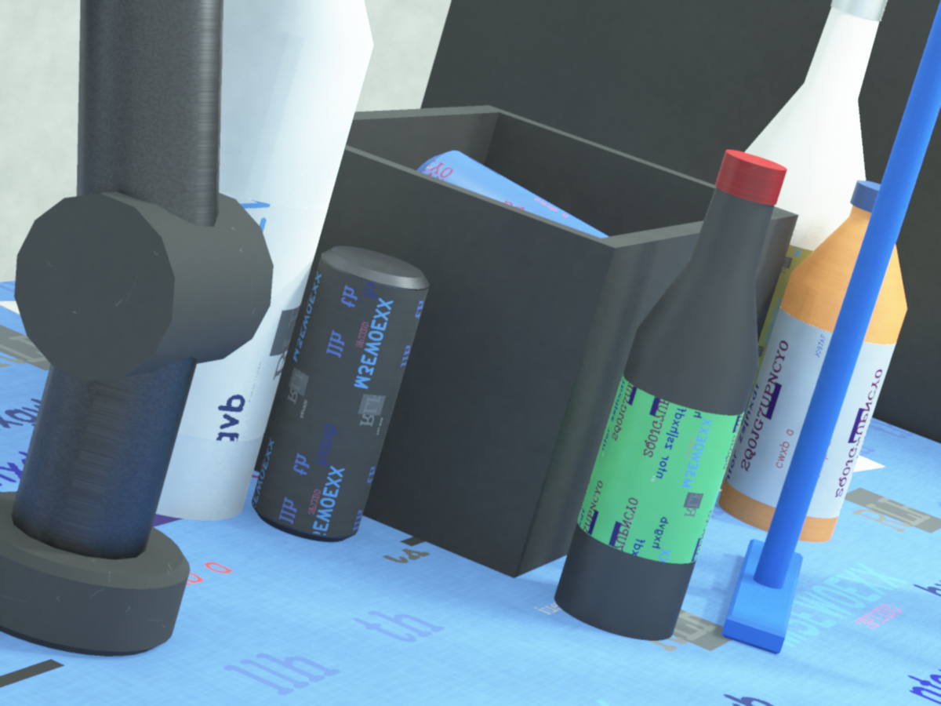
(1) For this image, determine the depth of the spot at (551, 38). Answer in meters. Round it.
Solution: 2.1 m
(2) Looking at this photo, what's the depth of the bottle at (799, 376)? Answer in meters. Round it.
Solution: 1.6 m
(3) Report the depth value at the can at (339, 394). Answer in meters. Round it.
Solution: 1.4 m
